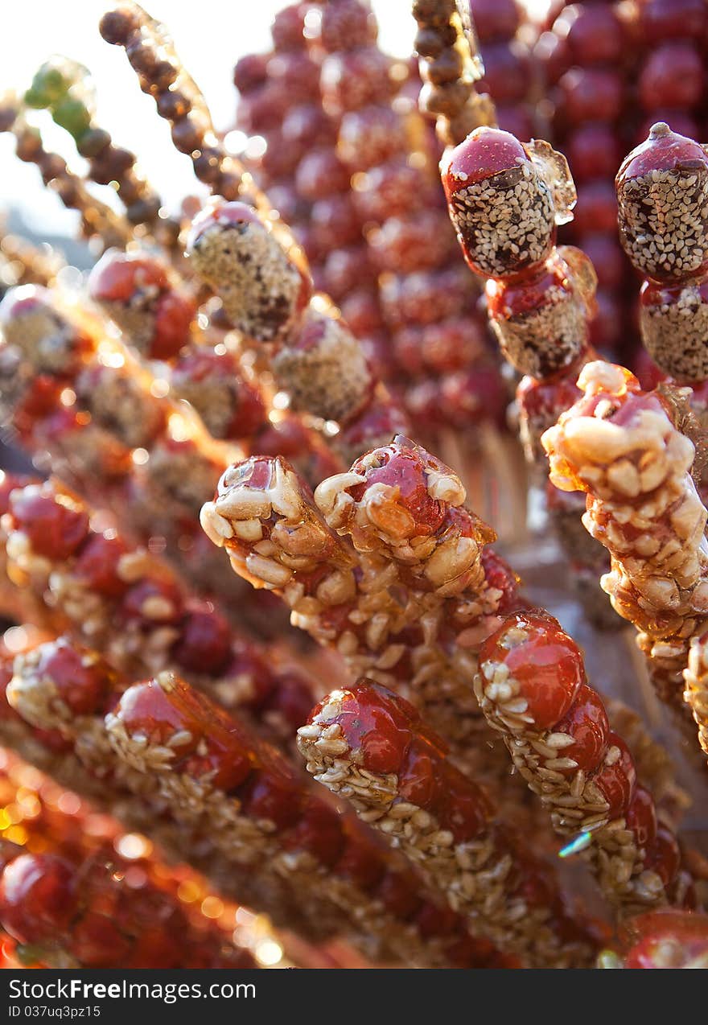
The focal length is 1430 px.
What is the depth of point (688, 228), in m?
0.349
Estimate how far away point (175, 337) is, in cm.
45.4
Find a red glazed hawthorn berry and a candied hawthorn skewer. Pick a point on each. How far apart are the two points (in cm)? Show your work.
Red glazed hawthorn berry: at (538, 663), depth ≈ 33.7 cm
Candied hawthorn skewer: at (531, 296), depth ≈ 37.2 cm
Gap across the image ≈ 9.2 cm
Depth gap = 37.2 − 33.7 = 3.5 cm
Straight-line distance = √(gap across the image² + depth gap²) = √(9.2² + 3.5²) = 9.8 cm
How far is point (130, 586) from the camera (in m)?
0.460
